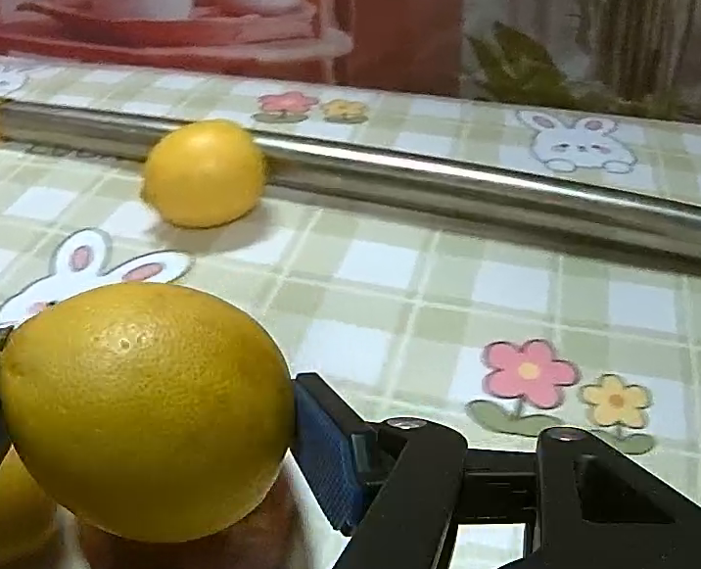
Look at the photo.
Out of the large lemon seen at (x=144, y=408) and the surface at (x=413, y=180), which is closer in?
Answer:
large lemon seen at (x=144, y=408)
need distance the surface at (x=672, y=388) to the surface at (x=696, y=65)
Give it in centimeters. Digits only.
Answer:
46.9
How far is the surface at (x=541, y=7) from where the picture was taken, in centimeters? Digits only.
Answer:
64.5
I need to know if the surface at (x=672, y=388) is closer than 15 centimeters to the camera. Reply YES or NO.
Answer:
NO
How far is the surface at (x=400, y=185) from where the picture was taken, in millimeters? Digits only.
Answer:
379
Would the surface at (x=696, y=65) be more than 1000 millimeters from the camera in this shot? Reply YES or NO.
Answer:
NO
